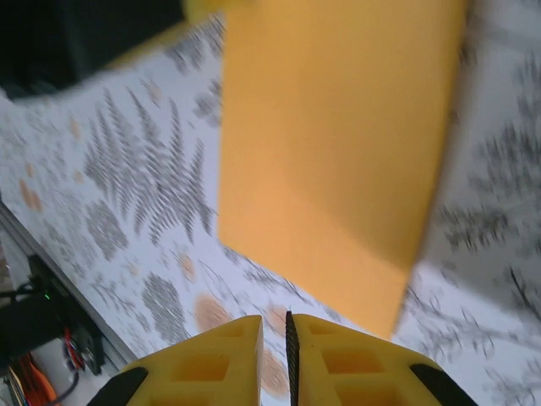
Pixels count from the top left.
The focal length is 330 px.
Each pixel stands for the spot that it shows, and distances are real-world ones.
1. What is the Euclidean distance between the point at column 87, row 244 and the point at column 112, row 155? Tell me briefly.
Looks like 12 centimetres.
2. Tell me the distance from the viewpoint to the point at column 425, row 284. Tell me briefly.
The depth is 11 centimetres.
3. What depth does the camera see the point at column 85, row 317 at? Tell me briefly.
Close to 37 centimetres.
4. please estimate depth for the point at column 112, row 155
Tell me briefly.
I'd estimate 23 centimetres.
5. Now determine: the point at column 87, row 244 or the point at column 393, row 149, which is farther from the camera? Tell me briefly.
The point at column 87, row 244 lies farther out.
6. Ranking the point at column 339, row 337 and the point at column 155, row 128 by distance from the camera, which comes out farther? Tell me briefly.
That's the point at column 155, row 128.
